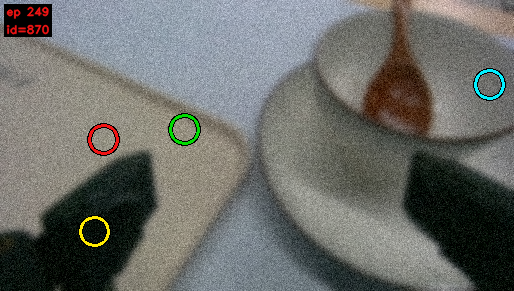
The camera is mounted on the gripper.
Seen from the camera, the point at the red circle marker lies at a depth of 223 mm.
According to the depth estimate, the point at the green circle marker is 224 mm from the camera.
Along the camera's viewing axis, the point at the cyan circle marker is 163 mm out.
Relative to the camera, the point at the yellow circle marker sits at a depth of 61 mm.
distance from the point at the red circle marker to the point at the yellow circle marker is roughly 189 mm
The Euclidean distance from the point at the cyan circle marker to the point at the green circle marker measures 216 mm.
